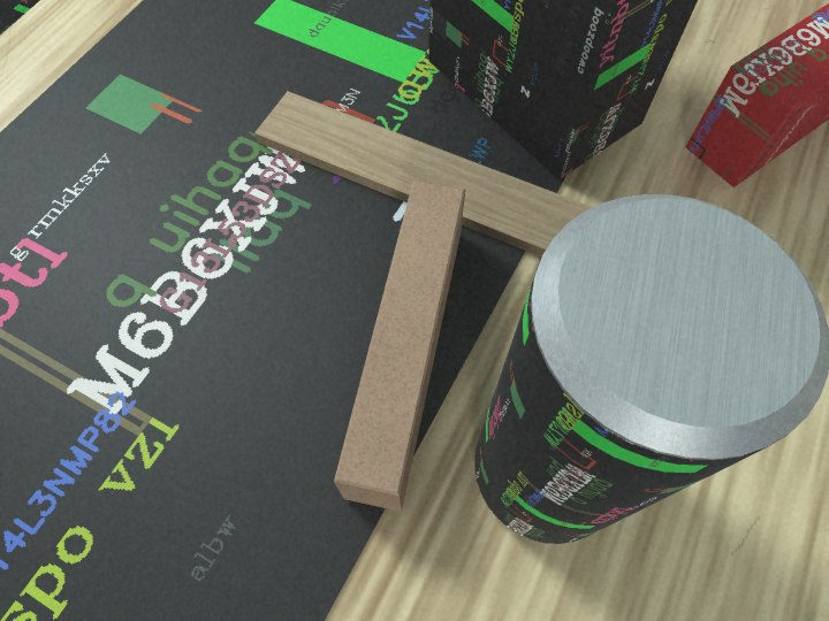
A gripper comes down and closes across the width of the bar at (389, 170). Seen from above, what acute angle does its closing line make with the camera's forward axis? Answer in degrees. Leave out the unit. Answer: 26
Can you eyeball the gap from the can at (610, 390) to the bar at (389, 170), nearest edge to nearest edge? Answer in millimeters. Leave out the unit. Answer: 57
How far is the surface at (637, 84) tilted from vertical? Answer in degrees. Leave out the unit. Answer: 0
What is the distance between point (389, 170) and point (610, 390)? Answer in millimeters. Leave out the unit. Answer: 199
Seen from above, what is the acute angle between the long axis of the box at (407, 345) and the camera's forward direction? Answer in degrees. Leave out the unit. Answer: 12
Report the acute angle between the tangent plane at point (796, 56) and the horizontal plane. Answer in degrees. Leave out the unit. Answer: 0
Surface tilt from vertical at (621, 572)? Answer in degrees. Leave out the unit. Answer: 90
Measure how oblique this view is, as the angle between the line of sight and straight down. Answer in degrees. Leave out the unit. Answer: 26
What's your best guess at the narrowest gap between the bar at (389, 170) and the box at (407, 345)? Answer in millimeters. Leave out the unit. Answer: 5
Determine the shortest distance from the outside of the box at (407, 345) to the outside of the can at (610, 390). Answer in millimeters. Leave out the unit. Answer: 22
